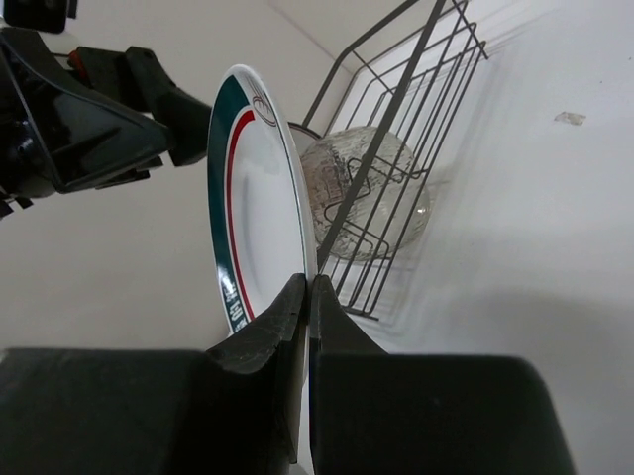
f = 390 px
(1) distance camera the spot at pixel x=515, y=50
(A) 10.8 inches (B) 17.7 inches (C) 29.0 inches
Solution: B
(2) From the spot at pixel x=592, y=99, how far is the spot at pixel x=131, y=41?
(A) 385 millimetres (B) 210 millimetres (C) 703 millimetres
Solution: C
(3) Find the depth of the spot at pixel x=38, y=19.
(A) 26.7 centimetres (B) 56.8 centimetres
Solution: A
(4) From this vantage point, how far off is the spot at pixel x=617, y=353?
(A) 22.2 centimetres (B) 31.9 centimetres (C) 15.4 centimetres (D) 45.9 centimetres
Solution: A
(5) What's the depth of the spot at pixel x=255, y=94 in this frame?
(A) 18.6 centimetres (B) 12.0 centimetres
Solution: A
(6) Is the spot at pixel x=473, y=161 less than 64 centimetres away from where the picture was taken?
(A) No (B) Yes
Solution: B
